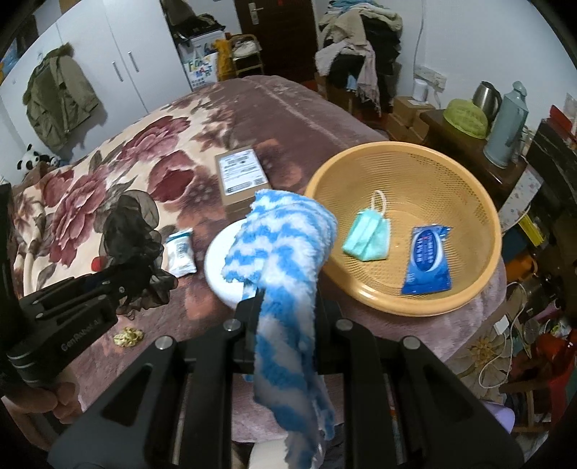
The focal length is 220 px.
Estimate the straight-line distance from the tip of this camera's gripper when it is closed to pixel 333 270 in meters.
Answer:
0.104

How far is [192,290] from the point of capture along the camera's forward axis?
0.351m

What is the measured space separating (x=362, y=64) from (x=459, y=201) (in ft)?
4.551

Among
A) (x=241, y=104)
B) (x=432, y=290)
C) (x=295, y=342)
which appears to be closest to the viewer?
(x=295, y=342)

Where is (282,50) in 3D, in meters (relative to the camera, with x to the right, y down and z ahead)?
(-0.032, -1.882, 1.769)

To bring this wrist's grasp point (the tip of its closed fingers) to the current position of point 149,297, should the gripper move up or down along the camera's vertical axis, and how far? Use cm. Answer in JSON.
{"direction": "down", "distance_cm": 2.2}

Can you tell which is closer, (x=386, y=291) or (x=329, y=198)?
(x=386, y=291)

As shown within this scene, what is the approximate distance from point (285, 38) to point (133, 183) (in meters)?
2.200

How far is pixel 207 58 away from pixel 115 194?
4.475 ft

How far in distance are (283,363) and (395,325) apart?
0.844ft

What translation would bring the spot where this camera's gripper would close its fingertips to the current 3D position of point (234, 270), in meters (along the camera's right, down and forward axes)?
(-0.033, -0.011, 0.010)

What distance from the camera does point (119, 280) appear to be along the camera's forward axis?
0.129m

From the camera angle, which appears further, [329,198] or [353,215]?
[353,215]

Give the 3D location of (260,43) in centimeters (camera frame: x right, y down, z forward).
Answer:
(-24.9, -188.4, 163.7)

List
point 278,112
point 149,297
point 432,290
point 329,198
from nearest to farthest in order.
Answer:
point 149,297, point 432,290, point 329,198, point 278,112

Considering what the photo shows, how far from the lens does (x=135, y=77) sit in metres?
1.059

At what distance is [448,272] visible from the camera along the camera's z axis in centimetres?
23.0

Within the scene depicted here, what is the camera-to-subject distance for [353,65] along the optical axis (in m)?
1.147

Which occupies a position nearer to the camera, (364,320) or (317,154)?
(364,320)

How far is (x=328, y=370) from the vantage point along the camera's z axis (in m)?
0.067

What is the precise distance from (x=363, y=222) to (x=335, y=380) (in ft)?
0.743

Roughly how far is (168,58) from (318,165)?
1597 millimetres

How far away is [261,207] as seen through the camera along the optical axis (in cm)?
15.8

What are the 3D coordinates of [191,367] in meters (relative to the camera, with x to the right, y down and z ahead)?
(-0.035, 0.051, 0.065)

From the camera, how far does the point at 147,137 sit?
2.584ft

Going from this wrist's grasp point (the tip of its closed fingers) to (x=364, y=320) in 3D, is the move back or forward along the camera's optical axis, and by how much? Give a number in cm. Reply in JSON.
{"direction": "forward", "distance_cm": 14.1}

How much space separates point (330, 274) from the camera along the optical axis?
0.726ft
